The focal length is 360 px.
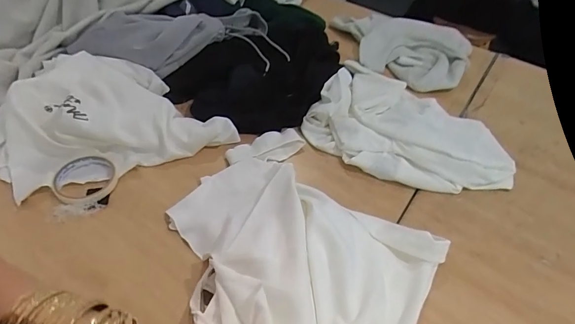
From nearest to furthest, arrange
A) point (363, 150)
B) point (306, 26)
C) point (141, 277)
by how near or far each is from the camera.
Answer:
point (141, 277), point (363, 150), point (306, 26)

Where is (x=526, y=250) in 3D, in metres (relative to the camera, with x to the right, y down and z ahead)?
(0.357, 0.132, 0.533)

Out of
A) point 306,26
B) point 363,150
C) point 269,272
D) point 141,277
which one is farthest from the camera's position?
point 306,26

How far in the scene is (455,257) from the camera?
0.51m

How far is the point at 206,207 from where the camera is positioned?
51.7 centimetres

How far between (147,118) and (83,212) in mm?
184

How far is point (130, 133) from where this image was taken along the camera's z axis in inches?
23.37

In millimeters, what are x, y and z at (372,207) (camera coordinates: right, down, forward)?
(136, 73, 575)

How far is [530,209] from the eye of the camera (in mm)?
598

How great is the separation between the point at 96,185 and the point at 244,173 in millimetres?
225

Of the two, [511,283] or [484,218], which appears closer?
[511,283]

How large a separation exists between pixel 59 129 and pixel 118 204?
15.7 cm

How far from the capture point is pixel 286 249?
39.7 cm

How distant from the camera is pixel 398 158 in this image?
610 millimetres

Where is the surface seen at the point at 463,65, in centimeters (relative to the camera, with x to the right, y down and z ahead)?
(43.5, -23.7, 88.3)

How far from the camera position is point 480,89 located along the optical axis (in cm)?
85.9

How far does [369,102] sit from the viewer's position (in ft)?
2.35

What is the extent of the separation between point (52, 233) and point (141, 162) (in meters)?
0.16

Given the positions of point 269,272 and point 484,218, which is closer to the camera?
point 269,272

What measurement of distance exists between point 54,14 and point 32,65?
124mm

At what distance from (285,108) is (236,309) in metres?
0.40

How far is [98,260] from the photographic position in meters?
0.47

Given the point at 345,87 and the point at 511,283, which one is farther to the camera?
the point at 345,87
